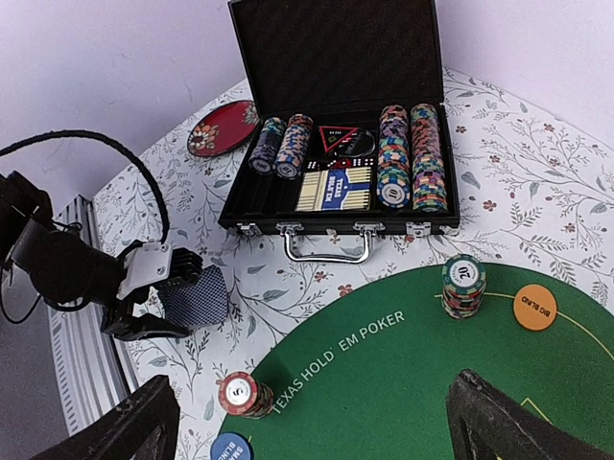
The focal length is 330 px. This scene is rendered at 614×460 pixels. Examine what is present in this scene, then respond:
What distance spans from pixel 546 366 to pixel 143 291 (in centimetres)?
41.0

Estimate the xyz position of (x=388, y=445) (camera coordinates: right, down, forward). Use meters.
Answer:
(0.072, 0.196, 0.245)

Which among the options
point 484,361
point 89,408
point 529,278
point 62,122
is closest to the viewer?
point 484,361

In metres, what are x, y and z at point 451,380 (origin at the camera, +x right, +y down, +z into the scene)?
(0.132, 0.142, 0.261)

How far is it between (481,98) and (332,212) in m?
0.331

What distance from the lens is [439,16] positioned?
0.453 meters

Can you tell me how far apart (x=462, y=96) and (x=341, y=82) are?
0.206m

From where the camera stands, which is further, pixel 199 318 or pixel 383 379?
pixel 199 318

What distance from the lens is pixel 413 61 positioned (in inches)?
15.84

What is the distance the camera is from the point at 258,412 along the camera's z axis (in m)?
0.276

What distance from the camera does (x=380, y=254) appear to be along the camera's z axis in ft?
1.184

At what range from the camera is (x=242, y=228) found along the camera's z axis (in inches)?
16.02

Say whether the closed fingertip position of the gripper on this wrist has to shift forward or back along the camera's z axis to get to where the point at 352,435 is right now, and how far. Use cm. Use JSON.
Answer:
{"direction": "forward", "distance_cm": 16.5}

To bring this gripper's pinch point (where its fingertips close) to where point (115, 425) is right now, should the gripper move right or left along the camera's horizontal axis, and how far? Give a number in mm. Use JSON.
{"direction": "left", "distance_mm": 49}

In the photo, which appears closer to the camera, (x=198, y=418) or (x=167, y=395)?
(x=167, y=395)

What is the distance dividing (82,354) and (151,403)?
0.466 meters

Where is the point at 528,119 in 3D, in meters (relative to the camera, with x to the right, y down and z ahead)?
(0.336, -0.166, 0.404)

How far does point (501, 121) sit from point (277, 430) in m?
0.502

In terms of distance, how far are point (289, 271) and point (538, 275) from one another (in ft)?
0.929

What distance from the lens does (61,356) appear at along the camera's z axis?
0.408 meters

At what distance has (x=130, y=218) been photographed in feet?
1.775

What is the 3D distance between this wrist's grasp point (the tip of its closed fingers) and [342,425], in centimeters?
22.0

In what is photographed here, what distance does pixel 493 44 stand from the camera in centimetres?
40.7

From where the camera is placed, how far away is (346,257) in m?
0.361

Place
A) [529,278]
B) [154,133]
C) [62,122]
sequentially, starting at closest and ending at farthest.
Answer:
[529,278], [62,122], [154,133]

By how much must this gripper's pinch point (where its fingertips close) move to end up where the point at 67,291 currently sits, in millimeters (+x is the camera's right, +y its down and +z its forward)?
(-194, -1, 116)

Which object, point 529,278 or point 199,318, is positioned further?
point 199,318
